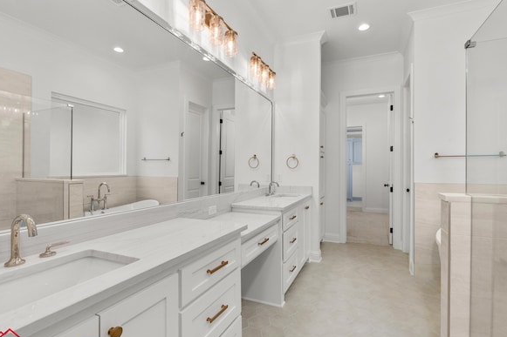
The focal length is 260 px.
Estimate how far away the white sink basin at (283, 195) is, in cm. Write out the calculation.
Opposite edges: (267, 195), (299, 195)
Real size ≈ 39.0 cm
Size in pixels = 299 - 267 = 32 px
Depth = focal length * real size / size in pixels = 260 * 39.0 / 32 = 316.9 cm
